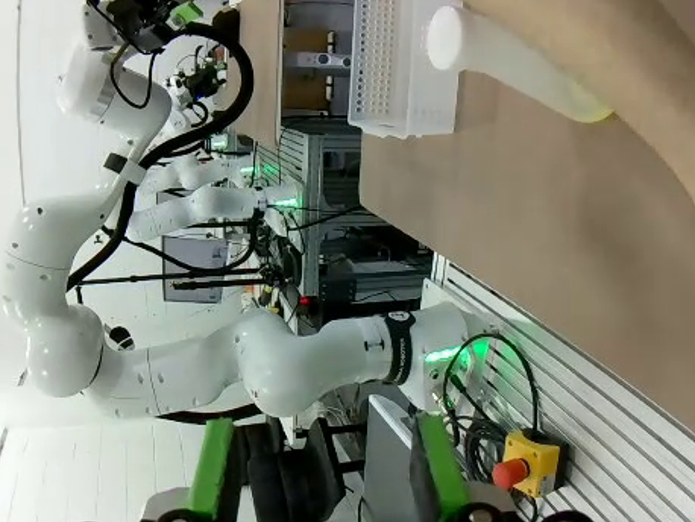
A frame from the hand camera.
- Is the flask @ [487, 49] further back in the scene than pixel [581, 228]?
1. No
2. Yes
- 1
